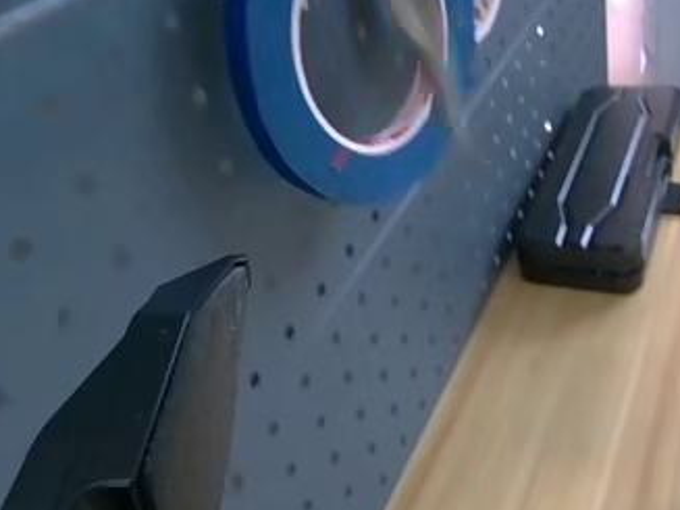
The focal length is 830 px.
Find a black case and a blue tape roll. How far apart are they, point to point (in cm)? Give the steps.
Black case: at (589, 227), depth ~ 55.5 cm
Blue tape roll: at (325, 165), depth ~ 27.6 cm
Difference in the image plane ~ 13.3 cm
Depth difference = 55.5 - 27.6 = 27.9 cm
Distance = sqrt(difference in the image plane**2 + depth difference**2) = sqrt(13.3**2 + 27.9**2) = 30.9 cm
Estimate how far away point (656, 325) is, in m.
0.519
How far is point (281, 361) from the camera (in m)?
0.312
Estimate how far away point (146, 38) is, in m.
0.231
